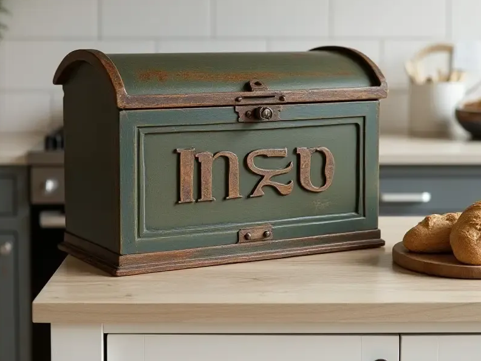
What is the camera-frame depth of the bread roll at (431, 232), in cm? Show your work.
Opposite edges: (403, 245), (461, 213)
Real span across the line of sight ≈ 9.3 cm
Apparent span = √((461 - 403)² + (245 - 213)²) = 66 px
Focal length ≈ 880 px
Distance from the camera = focal length · real span / apparent span = 880 · 9.3 / 66 = 124.0 cm
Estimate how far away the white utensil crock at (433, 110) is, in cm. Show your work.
Opposite edges: (408, 95), (463, 95)
Real span across the line of sight ≈ 18.9 cm
Apparent span = 463 - 408 = 55 px
Distance from the camera = focal length · real span / apparent span = 880 · 18.9 / 55 = 302.4 cm
